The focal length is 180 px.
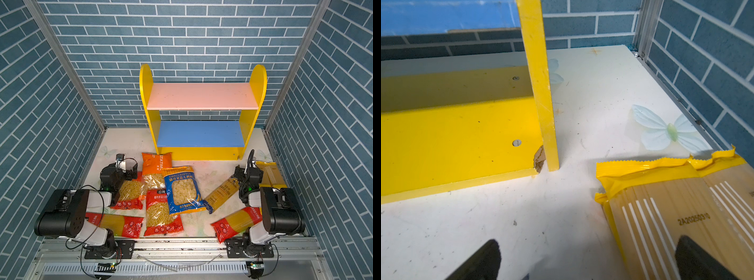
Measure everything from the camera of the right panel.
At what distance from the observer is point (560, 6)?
36.9 cm

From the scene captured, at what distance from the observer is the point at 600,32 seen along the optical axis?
41.0 centimetres

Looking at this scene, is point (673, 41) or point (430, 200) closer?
point (430, 200)

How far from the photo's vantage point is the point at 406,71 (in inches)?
12.87

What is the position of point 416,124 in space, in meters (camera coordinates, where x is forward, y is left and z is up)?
(0.235, 0.180, 0.017)

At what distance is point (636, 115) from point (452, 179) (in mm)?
233

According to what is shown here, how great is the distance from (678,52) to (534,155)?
0.345 metres

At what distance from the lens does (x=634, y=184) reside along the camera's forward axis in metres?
0.141

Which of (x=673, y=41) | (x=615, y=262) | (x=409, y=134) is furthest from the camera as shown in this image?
(x=673, y=41)

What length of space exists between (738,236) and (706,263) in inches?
3.47

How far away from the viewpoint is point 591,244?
0.152 m

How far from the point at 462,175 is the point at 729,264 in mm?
226

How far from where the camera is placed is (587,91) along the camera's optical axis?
0.949ft

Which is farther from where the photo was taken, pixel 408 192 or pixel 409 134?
pixel 409 134

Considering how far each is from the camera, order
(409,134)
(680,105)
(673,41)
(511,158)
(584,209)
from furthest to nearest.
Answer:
(673,41), (680,105), (409,134), (511,158), (584,209)

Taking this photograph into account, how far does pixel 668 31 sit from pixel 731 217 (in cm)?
35.8

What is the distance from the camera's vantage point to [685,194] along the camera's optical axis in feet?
0.438

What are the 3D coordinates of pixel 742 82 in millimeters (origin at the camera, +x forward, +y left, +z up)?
(236, -253, 79)

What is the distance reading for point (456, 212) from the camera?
0.575 ft

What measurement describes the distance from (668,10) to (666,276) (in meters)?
0.429

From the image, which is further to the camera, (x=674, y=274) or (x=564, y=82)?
(x=564, y=82)

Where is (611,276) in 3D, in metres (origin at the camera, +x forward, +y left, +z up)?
(0.137, -0.035, -0.100)

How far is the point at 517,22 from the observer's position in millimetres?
103
